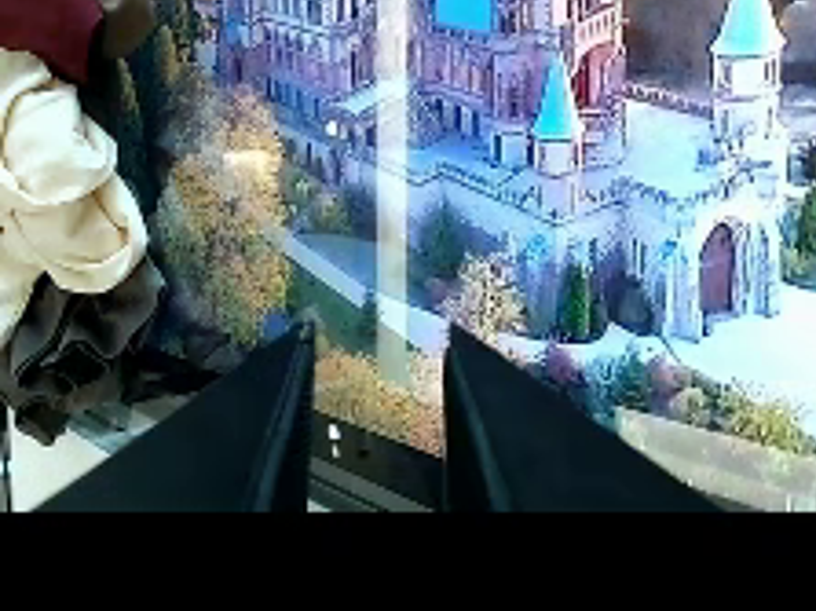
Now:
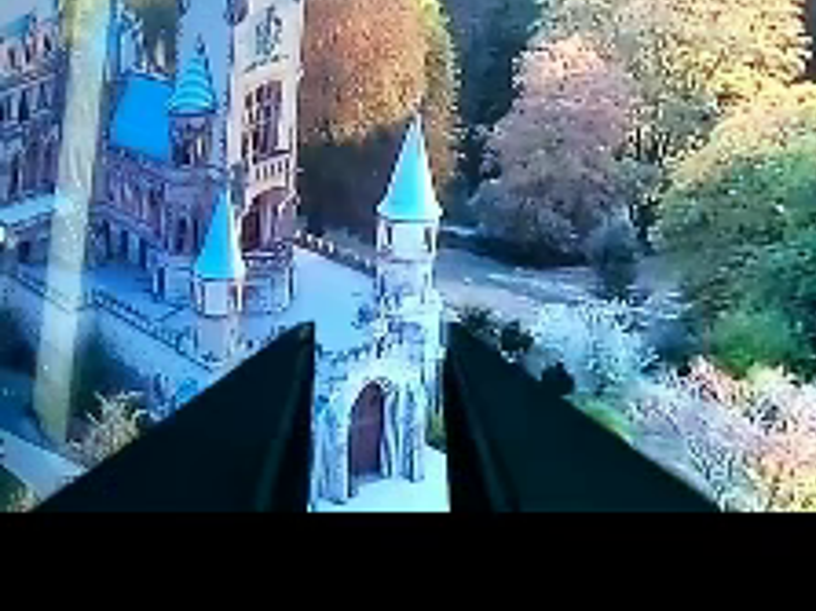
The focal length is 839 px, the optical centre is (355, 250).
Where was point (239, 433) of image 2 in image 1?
on the gripper
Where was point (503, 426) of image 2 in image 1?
on the gripper
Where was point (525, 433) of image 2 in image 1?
on the gripper
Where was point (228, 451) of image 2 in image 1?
on the gripper
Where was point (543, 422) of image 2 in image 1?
on the gripper
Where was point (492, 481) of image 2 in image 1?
on the gripper
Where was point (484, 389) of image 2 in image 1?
on the gripper
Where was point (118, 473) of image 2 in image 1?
on the gripper
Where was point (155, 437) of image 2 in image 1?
on the gripper
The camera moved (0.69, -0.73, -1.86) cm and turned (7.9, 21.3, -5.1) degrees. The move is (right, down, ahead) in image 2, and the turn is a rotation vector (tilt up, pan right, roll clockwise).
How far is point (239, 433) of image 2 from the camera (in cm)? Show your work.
Match in image 1: it moves with the camera, so can't triangulate
Depth by eye ≈ 11.7 cm
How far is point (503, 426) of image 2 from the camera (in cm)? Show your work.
Match in image 1: it moves with the camera, so can't triangulate
Depth by eye ≈ 12.1 cm
